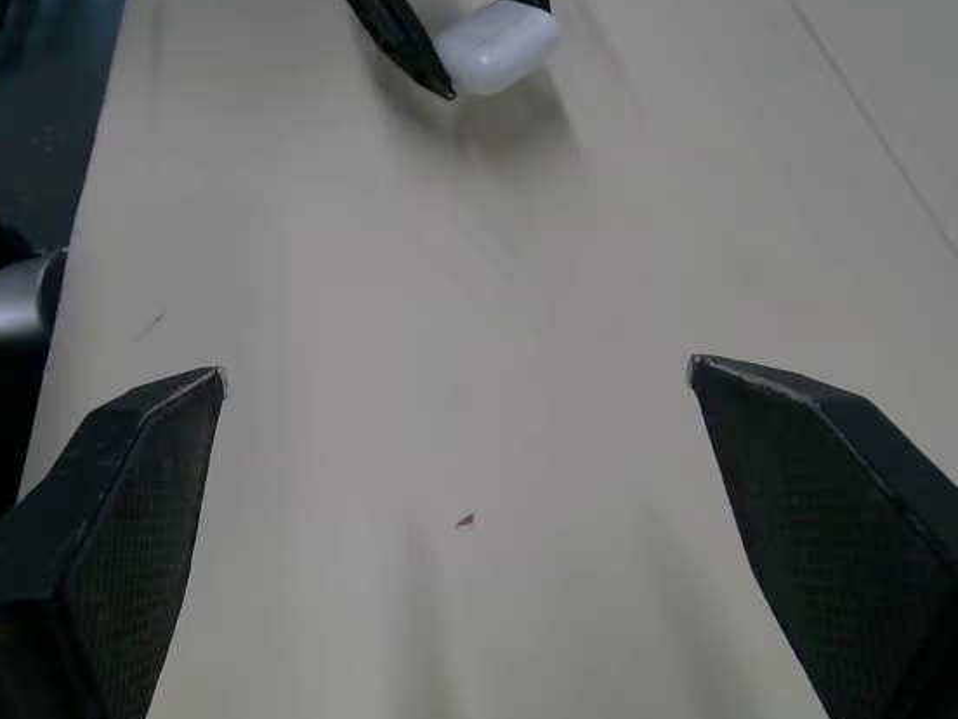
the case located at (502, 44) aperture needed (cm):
5.1
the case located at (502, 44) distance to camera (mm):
280
